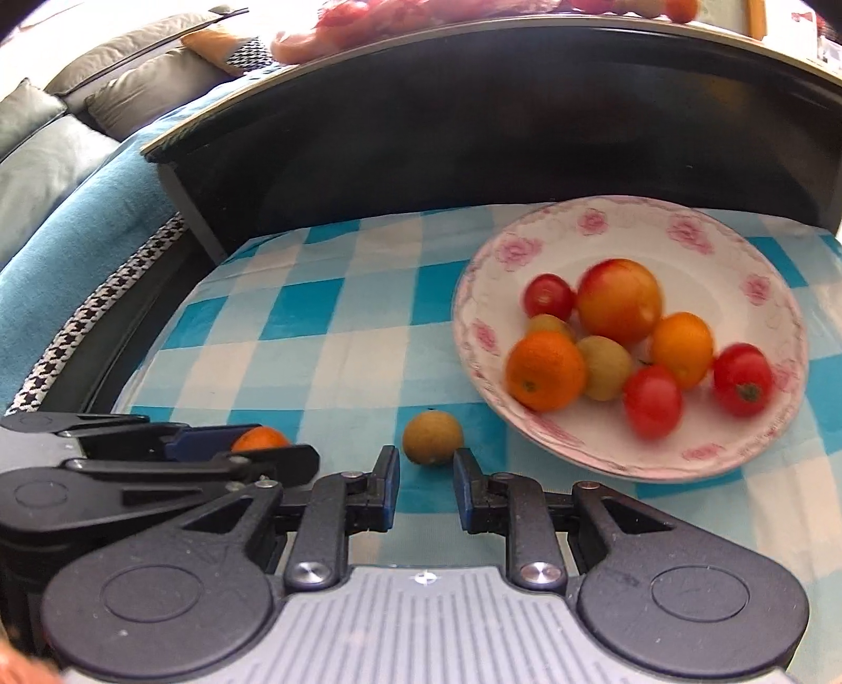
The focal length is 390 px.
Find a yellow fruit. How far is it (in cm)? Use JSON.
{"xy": [434, 435], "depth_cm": 15.4}
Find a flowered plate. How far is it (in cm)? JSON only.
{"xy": [709, 271], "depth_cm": 17.9}
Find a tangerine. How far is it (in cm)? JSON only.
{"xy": [545, 366], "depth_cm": 14.4}
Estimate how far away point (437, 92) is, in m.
0.21
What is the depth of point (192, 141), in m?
0.26
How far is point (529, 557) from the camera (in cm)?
6.1
